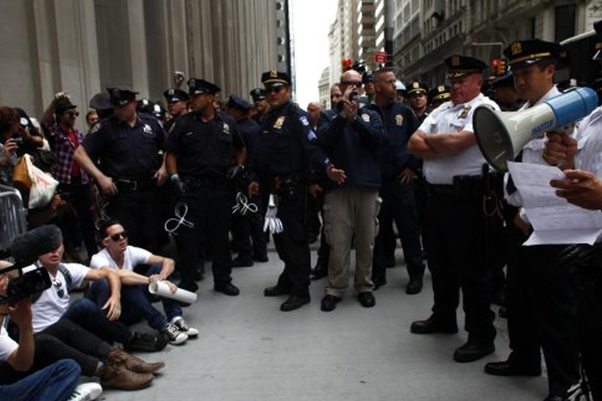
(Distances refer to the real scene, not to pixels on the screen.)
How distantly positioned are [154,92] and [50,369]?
12424 mm

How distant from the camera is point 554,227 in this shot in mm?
2647

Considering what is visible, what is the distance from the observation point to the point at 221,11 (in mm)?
27054

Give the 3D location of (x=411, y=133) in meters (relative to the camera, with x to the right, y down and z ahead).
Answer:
(1.19, -0.72, 6.38)

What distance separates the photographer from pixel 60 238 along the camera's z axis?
9.68 ft

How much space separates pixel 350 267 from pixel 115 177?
264cm

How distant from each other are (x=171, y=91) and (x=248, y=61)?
29.1 metres

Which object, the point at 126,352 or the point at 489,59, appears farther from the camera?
the point at 489,59

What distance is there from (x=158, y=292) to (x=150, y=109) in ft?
11.7

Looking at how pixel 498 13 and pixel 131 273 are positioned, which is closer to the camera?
pixel 131 273

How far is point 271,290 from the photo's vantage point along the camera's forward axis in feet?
20.6

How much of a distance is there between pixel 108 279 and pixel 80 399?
119 cm

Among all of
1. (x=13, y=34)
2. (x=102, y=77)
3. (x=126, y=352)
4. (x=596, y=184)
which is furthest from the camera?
(x=102, y=77)

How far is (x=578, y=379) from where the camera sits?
355cm

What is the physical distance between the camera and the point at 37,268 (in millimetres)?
3011

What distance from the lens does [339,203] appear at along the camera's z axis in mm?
5767

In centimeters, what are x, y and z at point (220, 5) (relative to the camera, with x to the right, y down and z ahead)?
(-359, -866, 2654)

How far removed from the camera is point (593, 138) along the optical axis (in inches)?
102

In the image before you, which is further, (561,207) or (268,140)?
(268,140)

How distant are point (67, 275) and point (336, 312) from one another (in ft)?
8.02

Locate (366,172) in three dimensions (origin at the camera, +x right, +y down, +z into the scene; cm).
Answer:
(63, -27, 568)

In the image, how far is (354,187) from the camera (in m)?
5.73

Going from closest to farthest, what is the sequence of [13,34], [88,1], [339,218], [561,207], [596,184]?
[596,184] → [561,207] → [339,218] → [13,34] → [88,1]
